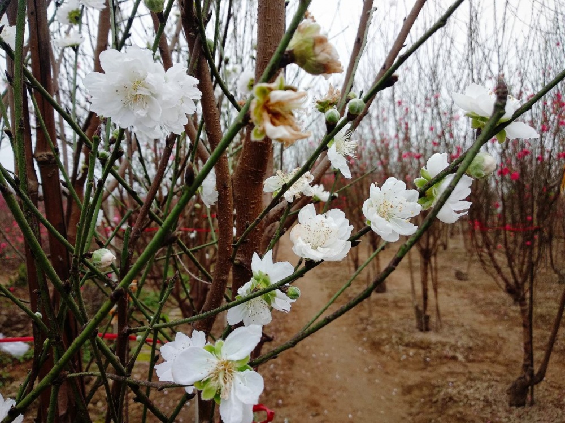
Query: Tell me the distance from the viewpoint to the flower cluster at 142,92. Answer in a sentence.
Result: Relative to the camera, the flower cluster at 142,92 sits at a depth of 24.5 cm.
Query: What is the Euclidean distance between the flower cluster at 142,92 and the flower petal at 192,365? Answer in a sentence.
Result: Measured point to point, the flower cluster at 142,92 and the flower petal at 192,365 are 16.2 cm apart.
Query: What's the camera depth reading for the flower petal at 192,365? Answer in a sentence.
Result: From the lens, the flower petal at 192,365 is about 23.0 cm away.
